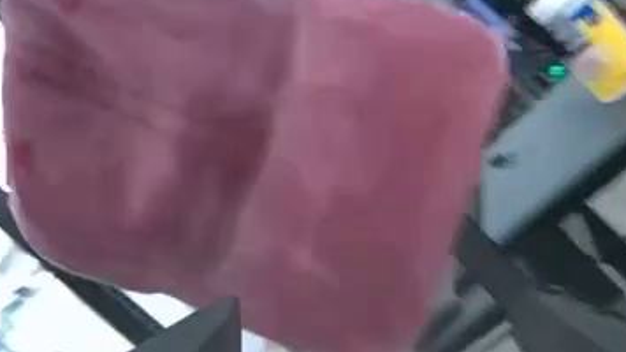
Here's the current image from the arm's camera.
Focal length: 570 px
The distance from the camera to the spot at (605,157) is 0.873 m.
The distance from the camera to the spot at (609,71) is 0.963 m.
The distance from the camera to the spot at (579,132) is 1.005 m.
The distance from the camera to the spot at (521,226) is 0.925 m.
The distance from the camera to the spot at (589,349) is 0.081 m.
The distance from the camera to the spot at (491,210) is 1.068 m.
